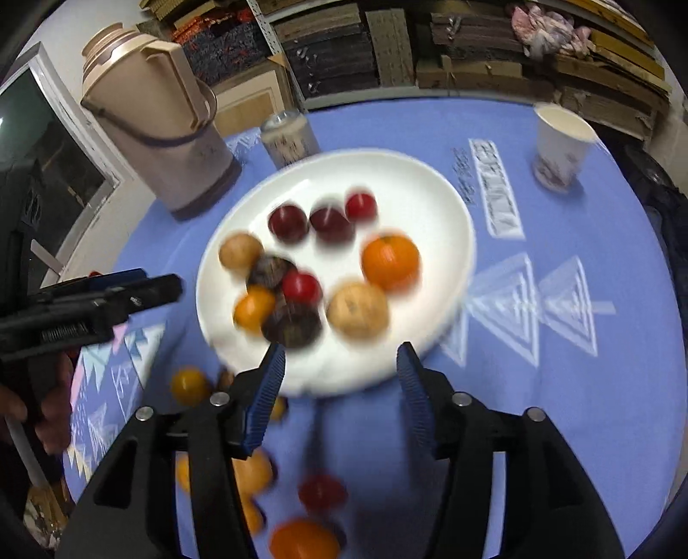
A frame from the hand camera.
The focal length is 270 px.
1. i need the depth for the surface at 359,495
A rough figure will do.
Close to 14 centimeters.
2. Find the distance between the surface at 359,495 and the surface at 279,360. A rough figure will do.
Roughly 12 centimeters.
3. What's the z-distance of the surface at 430,337 from the camera? A rough figure will do.
About 15 centimeters.
